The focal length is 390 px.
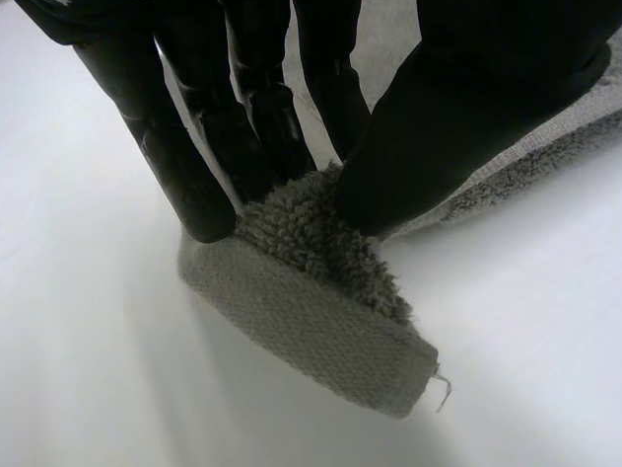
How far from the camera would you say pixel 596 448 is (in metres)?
0.160

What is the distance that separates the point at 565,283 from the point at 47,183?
13.94 inches

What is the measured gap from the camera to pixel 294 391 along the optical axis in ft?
0.623

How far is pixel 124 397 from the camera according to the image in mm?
204

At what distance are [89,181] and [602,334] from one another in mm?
331

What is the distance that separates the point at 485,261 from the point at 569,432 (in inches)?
3.23

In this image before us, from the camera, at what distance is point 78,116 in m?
0.341

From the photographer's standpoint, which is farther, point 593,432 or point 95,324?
point 95,324

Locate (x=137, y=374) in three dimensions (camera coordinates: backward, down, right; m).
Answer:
(-0.207, 0.076, -0.093)

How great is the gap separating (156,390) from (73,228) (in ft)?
0.435

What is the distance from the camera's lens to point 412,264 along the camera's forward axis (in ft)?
0.659

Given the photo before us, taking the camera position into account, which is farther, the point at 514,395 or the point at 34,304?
the point at 34,304

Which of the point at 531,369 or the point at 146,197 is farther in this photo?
the point at 146,197

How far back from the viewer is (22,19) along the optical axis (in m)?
0.520

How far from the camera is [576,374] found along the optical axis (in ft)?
0.567

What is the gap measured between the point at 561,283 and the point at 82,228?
289mm

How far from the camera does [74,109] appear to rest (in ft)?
1.147

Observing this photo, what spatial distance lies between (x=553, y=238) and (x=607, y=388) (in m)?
0.072

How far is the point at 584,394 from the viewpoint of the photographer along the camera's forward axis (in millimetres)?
169

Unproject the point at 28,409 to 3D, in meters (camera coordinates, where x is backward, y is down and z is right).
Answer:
(-0.209, 0.096, -0.154)

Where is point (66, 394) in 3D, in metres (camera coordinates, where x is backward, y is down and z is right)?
(-0.209, 0.088, -0.133)
